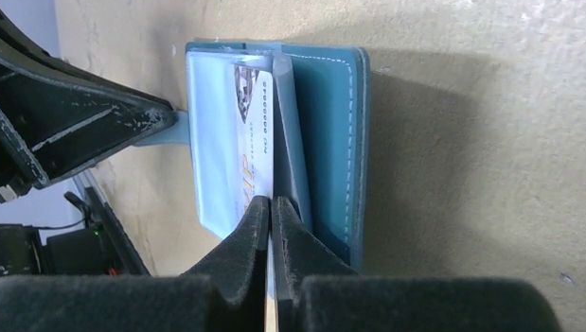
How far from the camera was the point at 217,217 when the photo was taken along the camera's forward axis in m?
0.211

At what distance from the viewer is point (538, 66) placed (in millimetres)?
92

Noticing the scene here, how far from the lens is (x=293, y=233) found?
0.342ft

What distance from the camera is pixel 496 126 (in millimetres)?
102

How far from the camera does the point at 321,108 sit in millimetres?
128

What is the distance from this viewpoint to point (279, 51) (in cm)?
14.2

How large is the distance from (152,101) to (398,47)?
0.160 meters

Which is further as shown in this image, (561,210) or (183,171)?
(183,171)

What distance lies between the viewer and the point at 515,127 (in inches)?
3.87

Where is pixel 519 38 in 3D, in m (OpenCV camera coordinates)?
(0.051, -0.029, 0.094)

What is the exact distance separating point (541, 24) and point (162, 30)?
0.222 metres

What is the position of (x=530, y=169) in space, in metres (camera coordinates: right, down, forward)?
(0.055, 0.001, 0.098)

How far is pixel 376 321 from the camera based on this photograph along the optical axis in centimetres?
3.2

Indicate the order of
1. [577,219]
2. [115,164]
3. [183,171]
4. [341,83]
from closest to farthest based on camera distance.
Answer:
[577,219] → [341,83] → [183,171] → [115,164]

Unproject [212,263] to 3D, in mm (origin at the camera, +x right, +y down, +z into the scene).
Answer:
(-17, 20, 84)

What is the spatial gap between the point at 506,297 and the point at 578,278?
0.077 m

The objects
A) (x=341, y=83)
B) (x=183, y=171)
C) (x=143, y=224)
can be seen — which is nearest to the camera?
(x=341, y=83)

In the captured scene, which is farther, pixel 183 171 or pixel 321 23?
pixel 183 171

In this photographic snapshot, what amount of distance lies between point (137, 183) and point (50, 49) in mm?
366

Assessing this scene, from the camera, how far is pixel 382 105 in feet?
0.421

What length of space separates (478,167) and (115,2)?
31.5cm

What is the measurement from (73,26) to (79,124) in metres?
0.309

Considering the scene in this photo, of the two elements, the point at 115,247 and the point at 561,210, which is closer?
the point at 561,210
